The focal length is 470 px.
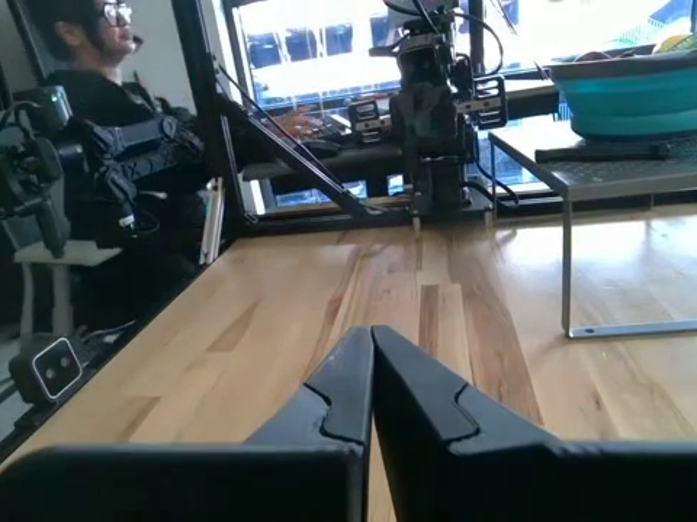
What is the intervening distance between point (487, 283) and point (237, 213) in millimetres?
446

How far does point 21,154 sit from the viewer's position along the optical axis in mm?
676

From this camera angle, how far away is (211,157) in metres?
0.759

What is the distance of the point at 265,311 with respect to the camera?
1.771 ft

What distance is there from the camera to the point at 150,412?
0.393 meters

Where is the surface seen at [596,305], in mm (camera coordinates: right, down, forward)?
(237, 43, 458)

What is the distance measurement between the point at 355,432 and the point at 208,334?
47.5 centimetres

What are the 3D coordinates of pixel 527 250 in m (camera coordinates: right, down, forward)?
(0.224, -0.014, 0.597)

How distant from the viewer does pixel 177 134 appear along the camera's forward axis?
1.006 meters

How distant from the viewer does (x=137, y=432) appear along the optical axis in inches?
14.60

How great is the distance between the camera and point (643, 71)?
40.4 cm

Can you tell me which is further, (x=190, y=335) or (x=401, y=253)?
(x=401, y=253)

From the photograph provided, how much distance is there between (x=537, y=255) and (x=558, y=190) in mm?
209

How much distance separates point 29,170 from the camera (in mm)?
681

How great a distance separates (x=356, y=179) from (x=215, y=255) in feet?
1.436

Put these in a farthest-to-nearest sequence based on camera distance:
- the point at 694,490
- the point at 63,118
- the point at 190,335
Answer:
the point at 63,118
the point at 190,335
the point at 694,490

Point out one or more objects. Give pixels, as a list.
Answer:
- seated person (90, 73)

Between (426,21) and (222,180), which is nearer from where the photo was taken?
(426,21)
